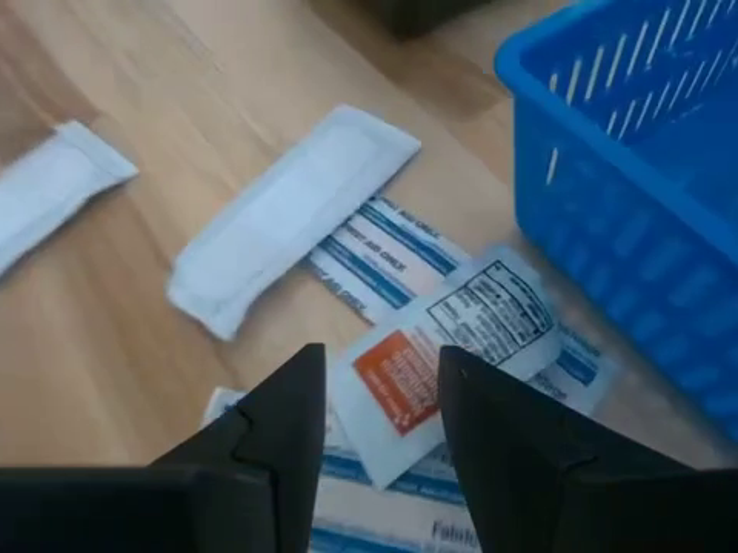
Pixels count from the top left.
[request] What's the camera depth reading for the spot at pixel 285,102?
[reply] Estimated at 17.8 cm.
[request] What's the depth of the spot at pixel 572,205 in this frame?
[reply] The spot at pixel 572,205 sits about 11.0 cm away.
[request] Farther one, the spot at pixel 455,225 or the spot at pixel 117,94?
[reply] It would be the spot at pixel 117,94.
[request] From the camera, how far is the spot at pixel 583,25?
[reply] Roughly 10.8 cm.
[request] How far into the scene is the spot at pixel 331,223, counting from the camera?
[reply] It's about 15.2 cm away.
